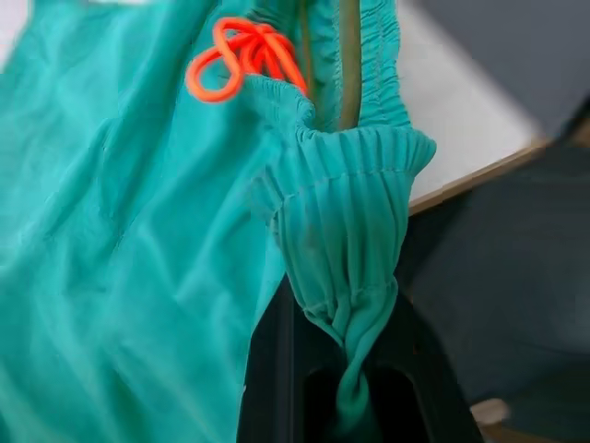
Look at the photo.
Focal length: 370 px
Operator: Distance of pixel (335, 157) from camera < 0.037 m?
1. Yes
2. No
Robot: 2
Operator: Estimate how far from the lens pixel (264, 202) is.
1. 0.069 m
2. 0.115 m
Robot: 1
